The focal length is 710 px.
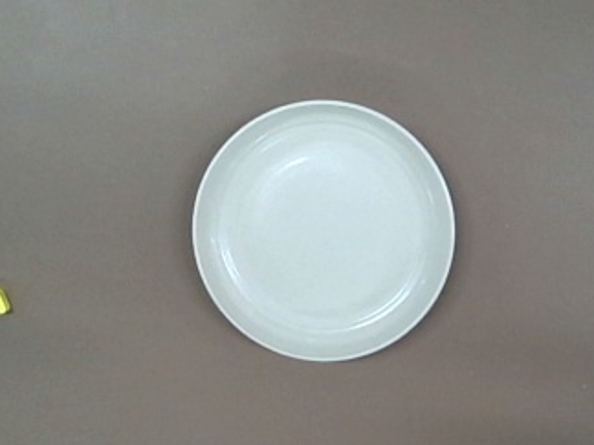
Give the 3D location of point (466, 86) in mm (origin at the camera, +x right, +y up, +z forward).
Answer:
(129, 102, 542)

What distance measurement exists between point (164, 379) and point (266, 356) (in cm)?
8.9

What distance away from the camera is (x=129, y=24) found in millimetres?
563

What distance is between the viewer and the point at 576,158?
53.8 centimetres

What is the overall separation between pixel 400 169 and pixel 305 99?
9.1cm

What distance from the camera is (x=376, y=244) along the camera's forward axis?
1.819 feet

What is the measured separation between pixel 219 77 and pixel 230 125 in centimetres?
3.6

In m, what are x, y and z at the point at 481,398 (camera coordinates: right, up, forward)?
(0.151, -0.144, 0.563)

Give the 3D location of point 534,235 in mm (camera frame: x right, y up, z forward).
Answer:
(187, -10, 548)

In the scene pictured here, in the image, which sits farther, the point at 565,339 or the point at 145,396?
the point at 145,396

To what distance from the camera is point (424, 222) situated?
0.542 meters

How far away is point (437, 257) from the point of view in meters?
0.538

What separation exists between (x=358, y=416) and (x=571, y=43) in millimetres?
336

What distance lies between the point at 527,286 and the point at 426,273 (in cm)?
8.4

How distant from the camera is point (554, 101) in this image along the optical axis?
53.6 cm

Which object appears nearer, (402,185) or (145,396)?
(402,185)

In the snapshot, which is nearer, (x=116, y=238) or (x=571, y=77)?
(x=571, y=77)

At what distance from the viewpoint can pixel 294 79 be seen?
1.818 ft

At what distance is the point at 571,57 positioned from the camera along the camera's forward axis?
532mm

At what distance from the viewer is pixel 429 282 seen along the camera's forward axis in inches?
21.31

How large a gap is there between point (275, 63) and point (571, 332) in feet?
1.031
